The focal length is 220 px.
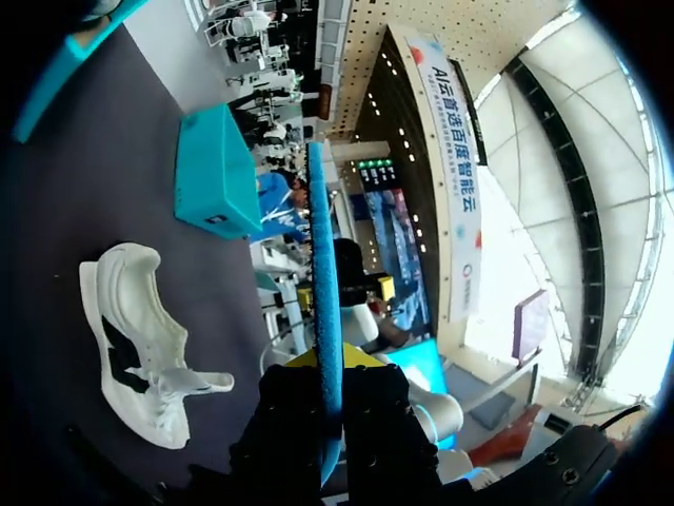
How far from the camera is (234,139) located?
60.6 cm

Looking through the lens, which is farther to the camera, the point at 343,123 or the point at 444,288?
the point at 343,123

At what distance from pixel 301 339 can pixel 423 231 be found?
4.824 meters

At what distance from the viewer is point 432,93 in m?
4.181

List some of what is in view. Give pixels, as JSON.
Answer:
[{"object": "insole", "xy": [325, 264]}]

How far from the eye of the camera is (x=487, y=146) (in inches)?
176.21

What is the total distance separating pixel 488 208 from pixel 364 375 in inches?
245.76

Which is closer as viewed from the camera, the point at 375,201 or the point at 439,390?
the point at 439,390

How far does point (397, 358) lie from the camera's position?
145.0 cm

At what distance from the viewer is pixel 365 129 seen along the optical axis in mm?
6929

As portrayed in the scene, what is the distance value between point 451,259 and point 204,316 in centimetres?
568.4

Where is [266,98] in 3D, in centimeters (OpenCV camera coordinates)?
(-168.8, -397.4, 432.1)

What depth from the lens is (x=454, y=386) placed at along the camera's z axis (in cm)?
286.5

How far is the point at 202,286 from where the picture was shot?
50.1 cm

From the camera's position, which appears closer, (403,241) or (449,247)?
(449,247)

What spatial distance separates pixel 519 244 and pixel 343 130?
6932 millimetres

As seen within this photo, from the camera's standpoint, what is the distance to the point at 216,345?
48.9 centimetres

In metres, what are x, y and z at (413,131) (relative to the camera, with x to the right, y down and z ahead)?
(2.107, -3.408, 5.023)
